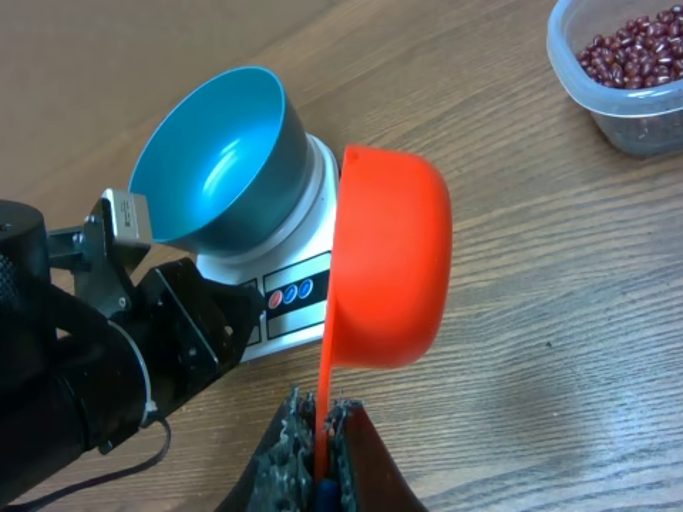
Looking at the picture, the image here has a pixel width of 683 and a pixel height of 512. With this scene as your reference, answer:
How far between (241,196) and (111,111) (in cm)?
50.3

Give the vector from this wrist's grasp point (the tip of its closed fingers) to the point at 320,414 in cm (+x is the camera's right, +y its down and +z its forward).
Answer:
(-0.2, -0.7, -1.4)

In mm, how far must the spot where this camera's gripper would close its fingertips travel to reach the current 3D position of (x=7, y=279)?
132

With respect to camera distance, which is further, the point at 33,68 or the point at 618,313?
the point at 33,68

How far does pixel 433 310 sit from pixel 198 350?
0.181 meters

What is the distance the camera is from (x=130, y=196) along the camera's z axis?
0.284 metres

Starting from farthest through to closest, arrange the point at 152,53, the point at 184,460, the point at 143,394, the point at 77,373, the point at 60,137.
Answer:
1. the point at 60,137
2. the point at 152,53
3. the point at 184,460
4. the point at 143,394
5. the point at 77,373

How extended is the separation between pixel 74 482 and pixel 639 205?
509 millimetres

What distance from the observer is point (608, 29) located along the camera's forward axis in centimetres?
30.2

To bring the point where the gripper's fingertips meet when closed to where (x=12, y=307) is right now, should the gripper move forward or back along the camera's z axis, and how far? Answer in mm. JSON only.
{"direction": "forward", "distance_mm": 64}

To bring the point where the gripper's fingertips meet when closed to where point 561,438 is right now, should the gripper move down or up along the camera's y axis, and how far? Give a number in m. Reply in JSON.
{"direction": "down", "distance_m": 0.064}

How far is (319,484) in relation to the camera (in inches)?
2.73

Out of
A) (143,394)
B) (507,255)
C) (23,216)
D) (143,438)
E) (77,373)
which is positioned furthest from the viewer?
(143,438)

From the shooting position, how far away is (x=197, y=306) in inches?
9.76

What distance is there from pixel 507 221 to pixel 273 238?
17.8cm

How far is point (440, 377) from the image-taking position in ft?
0.974

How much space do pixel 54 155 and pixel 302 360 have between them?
0.657 metres

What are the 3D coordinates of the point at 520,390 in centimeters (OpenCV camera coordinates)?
(10.4, 7.8, 27.0)

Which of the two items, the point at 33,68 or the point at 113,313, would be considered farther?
the point at 33,68

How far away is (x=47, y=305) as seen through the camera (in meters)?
0.173

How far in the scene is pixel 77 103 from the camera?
2.223 ft

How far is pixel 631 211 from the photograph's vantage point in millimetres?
284

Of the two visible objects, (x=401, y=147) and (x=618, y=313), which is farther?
(x=401, y=147)

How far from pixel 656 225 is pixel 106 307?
0.323 m

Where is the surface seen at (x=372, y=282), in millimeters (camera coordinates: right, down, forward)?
(6, 5, 91)

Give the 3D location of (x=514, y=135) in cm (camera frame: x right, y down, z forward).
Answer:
(13.1, -9.1, 35.1)

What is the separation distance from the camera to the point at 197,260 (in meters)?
0.470
